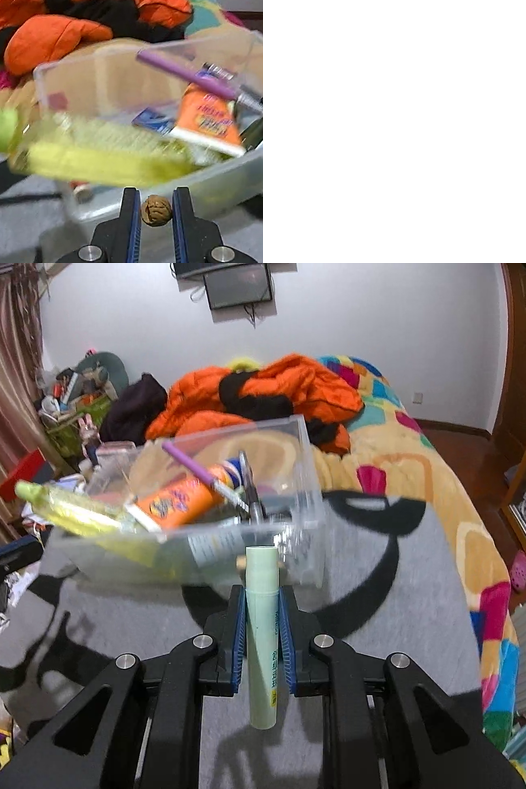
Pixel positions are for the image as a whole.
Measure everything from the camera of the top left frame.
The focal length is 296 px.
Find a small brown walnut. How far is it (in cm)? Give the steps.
Pixel: (156, 212)
Opposite edges: (157, 195), (157, 227)
Apparent size = 227 − 195 = 32 px
True size ≈ 1.3 cm
Depth = focal length × true size / apparent size = 296 × 1.3 / 32 = 12.0 cm
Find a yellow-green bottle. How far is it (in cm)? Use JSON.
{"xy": [80, 148], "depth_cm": 15.0}
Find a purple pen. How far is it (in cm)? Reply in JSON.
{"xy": [186, 74], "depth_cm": 26.5}
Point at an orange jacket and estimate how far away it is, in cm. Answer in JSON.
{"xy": [72, 0], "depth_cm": 61.9}
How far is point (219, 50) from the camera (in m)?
0.321
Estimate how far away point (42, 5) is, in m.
0.628
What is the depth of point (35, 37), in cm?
48.1
